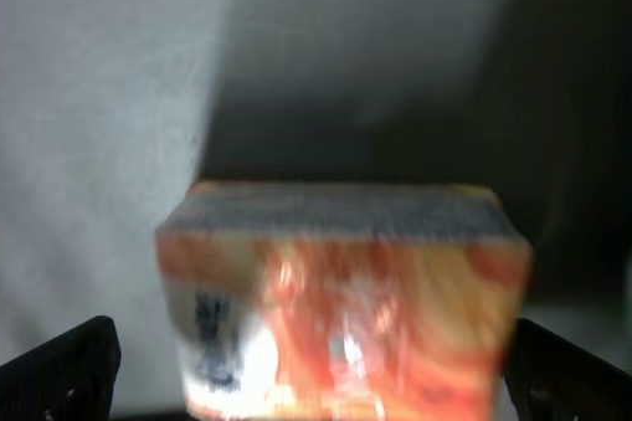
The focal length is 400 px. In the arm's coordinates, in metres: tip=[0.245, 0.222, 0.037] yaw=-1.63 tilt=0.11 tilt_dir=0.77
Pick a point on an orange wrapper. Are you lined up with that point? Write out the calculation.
Orange wrapper: at (344, 285)
Going straight down, the gripper lands at: (303, 340)
Offset right in the image ≈ 0.009 m
Offset up in the image ≈ 0.024 m
Image right, in the arm's axes = (cos(yaw), sin(yaw)) = (cos(-1.63), sin(-1.63)) = (-0.059, -0.998)
Image up, in the arm's axes = (-sin(yaw), cos(yaw)) = (0.998, -0.059)
Move = offset right * image right + offset up * image up = 0.009 * (-0.059, -0.998) + 0.024 * (0.998, -0.059) = (0.023, -0.010) m
New position = tip + move = (0.245, 0.222) + (0.023, -0.010) = (0.268, 0.212) m
Length of the move = sqrt(0.023^2 + (-0.010)^2) = 0.025 m
Lined up (within 0.02 m)? 0.025 >= 0.02, so no
